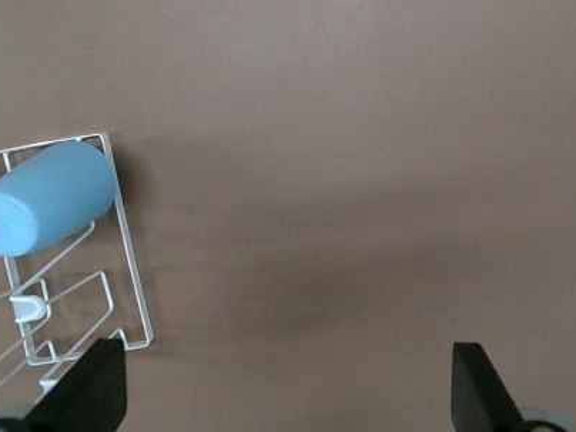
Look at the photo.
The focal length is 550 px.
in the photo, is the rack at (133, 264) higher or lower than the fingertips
higher
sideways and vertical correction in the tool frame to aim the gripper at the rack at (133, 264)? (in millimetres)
left: 189, down: 99
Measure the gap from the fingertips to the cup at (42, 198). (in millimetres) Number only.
329
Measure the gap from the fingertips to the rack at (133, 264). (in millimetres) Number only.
449
